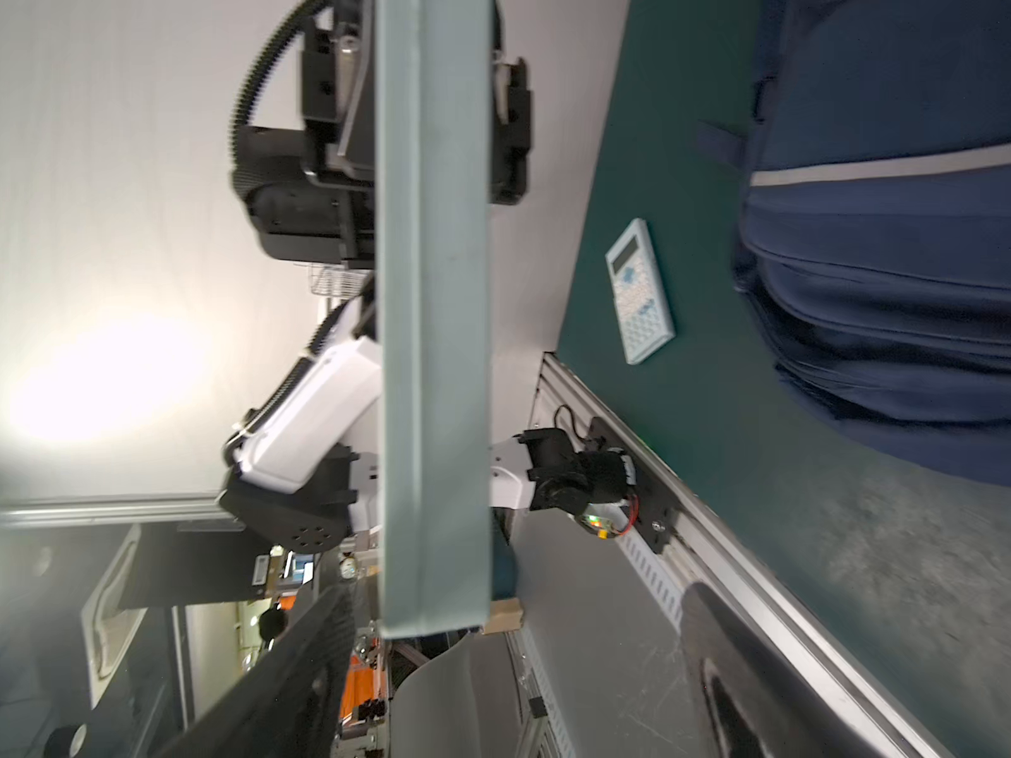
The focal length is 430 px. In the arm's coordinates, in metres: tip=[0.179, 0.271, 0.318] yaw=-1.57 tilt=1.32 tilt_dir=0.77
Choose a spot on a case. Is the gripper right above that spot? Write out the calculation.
Case: pixel (434, 328)
Going straight down, the gripper lands: right of the picture
Gap right in the picture: about 0.010 m (measured in the arm's xy plane; from this camera angle, the point appears left of the landing spot)
Gap up in the picture: about 0.057 m
Picture right, in the arm's axes = (cos(yaw), sin(yaw)) = (cos(-1.57), sin(-1.57)) = (0.001, -1.000)
Picture up, in the arm's axes = (-sin(yaw), cos(yaw)) = (1.000, 0.001)
Move = gap right * picture right + gap up * picture up = 0.010 * (0.001, -1.000) + 0.057 * (1.000, 0.001) = (0.057, -0.010) m
Target = tip + move = (0.179, 0.271) + (0.057, -0.010) = (0.236, 0.261) m
Length of the move = sqrt(0.057^2 + (-0.010)^2) = 0.058 m
Lined up (within 0.02 m)? 0.058 >= 0.02, so no
